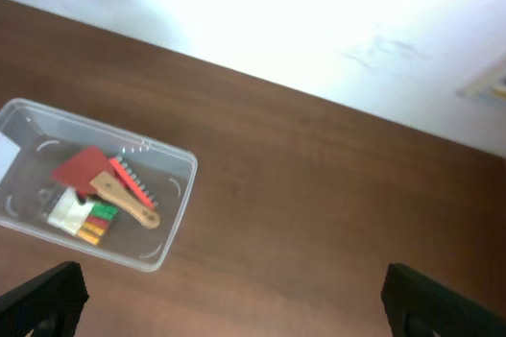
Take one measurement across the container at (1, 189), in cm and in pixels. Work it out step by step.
Actual span: about 19.1 cm
Edge pixels: (51, 241), (91, 120)
Apparent span = sqrt((91 - 51)^2 + (241 - 120)^2) = 127 px
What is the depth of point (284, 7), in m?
0.529
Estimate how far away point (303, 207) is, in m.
0.593
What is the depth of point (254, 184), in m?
0.597
